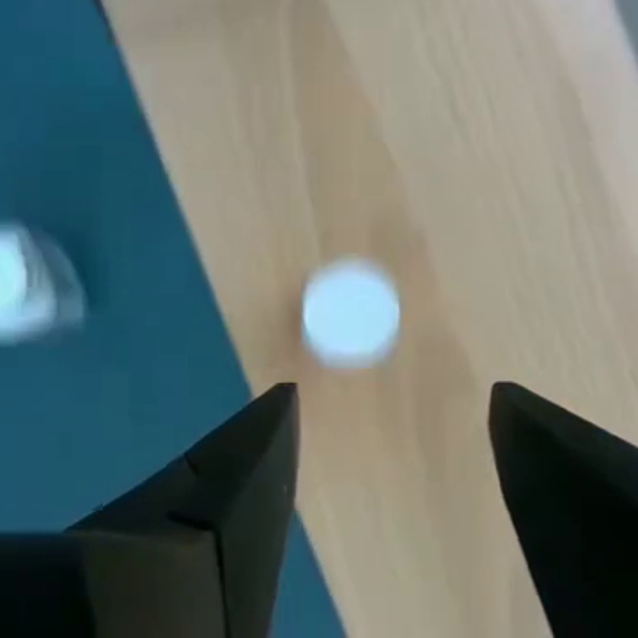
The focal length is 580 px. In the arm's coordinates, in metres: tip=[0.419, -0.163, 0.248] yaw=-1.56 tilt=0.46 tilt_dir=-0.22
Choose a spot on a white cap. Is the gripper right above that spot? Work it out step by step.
White cap: pixel (351, 314)
Going straight down, the gripper lands at: (351, 389)
Gap right in the image ≈ -0.001 m
Gap up in the image ≈ 0.027 m
Image right, in the arm's axes = (cos(yaw), sin(yaw)) = (cos(-1.56), sin(-1.56)) = (0.011, -1.000)
Image up, in the arm's axes = (-sin(yaw), cos(yaw)) = (1.000, 0.011)
Move = gap right × image right + gap up × image up = -0.001 × (0.011, -1.000) + 0.027 × (1.000, 0.011) = (0.027, 0.001) m
Target = tip + move = (0.419, -0.163) + (0.027, 0.001) = (0.446, -0.162) m
Distance to move = √(0.027² + 0.001²) = 0.027 m
Lined up (within 0.02 m)? 0.027 ≥ 0.02, so no
